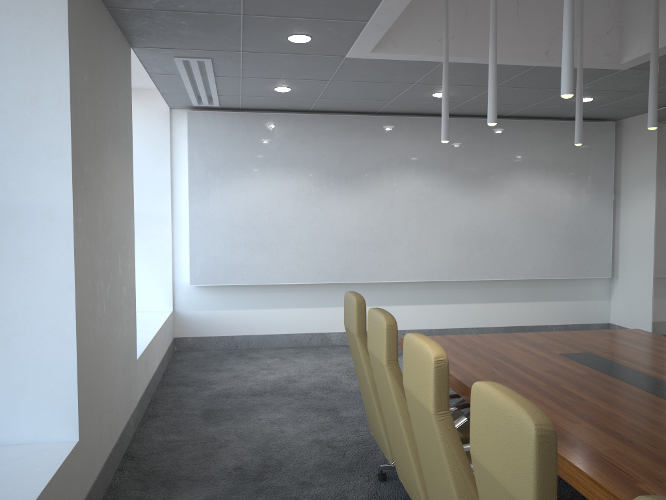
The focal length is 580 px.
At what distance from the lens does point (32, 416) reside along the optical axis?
3.42 m

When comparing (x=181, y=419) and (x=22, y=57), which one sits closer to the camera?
(x=22, y=57)

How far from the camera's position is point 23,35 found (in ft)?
10.8

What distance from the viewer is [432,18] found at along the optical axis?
5514 mm

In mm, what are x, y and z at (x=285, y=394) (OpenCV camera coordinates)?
(-525, 1590, 6337)

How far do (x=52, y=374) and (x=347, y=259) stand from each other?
5.50m

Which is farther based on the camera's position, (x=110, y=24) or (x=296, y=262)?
(x=296, y=262)

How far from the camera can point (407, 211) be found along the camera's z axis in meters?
8.67

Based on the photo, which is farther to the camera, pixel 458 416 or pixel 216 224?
pixel 216 224

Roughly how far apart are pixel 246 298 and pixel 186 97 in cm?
297

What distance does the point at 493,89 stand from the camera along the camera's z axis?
426 cm

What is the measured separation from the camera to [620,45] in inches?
230

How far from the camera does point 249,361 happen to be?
25.7 feet

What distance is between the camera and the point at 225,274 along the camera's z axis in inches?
326

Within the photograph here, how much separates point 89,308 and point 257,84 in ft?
12.8

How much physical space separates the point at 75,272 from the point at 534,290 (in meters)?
7.58

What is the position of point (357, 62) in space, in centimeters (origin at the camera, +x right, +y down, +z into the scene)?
(25, -189, 581)

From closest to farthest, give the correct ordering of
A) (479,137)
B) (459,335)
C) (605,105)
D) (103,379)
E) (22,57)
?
1. (22,57)
2. (103,379)
3. (459,335)
4. (605,105)
5. (479,137)

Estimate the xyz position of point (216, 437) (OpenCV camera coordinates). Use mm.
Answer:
(-1026, 1658, 5097)

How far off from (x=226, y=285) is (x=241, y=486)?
4.58 metres

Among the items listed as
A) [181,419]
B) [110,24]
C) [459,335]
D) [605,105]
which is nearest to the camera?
[110,24]

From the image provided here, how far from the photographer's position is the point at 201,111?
327 inches

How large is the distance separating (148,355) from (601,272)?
703cm
